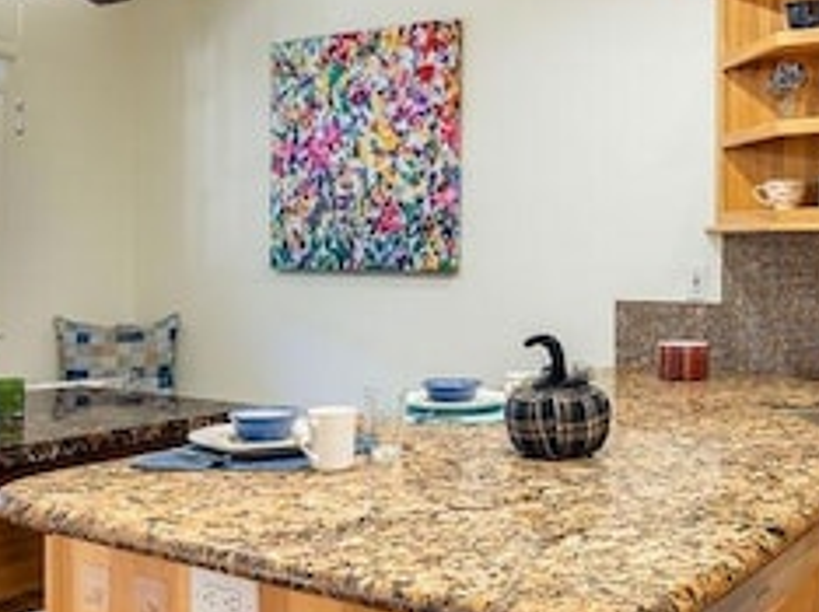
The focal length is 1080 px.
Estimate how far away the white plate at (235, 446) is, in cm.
181.6
